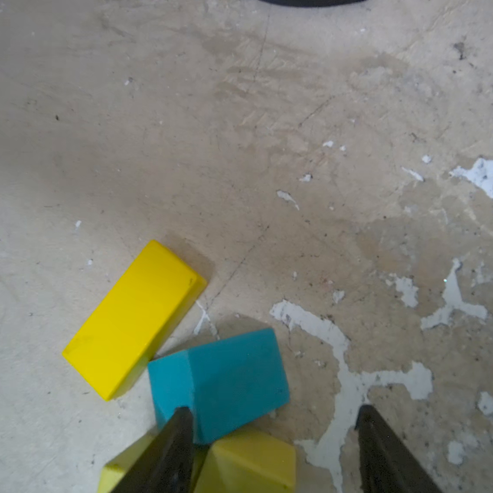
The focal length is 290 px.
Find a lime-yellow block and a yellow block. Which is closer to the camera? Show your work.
Lime-yellow block: at (246, 478), depth ≈ 9.4 cm
Yellow block: at (119, 339), depth ≈ 11.8 cm
Comparison: 9.4 < 11.8
Closer to the camera: lime-yellow block
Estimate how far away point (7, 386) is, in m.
0.13
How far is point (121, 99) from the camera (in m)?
0.16
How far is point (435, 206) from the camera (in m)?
0.13
